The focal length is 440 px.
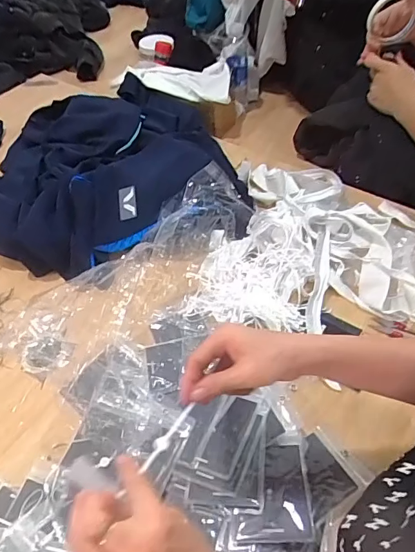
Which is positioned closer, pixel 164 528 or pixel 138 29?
pixel 164 528

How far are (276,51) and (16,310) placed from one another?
2.695ft

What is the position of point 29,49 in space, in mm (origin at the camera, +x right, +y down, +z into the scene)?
(-487, -621, 1211)

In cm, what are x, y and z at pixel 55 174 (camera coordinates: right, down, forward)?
(-27.3, -18.4, 79.8)

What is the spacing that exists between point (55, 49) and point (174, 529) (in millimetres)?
1299

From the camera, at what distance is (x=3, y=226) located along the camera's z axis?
2.359 ft

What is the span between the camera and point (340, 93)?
2.925 ft

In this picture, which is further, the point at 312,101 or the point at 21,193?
the point at 312,101

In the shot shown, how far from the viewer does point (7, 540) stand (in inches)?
19.29

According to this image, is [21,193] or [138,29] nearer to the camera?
[21,193]

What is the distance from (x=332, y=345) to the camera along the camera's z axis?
0.412 metres

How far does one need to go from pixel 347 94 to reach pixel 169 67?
39.3cm

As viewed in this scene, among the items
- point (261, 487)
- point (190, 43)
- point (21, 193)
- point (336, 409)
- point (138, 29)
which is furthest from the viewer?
point (138, 29)

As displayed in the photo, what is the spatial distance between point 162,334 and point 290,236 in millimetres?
251

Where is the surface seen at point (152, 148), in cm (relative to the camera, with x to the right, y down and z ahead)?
(-10.2, -23.8, 82.1)

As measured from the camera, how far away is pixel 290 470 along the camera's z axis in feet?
1.698

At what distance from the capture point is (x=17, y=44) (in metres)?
1.185

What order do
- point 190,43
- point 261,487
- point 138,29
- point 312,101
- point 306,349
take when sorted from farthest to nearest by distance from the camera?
point 138,29, point 312,101, point 190,43, point 261,487, point 306,349

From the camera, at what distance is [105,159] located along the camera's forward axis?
81.1 centimetres

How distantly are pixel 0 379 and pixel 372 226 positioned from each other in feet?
1.984

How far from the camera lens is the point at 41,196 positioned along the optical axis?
0.723m

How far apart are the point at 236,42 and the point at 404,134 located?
46.0 cm

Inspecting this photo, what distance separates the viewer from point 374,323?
2.155 feet
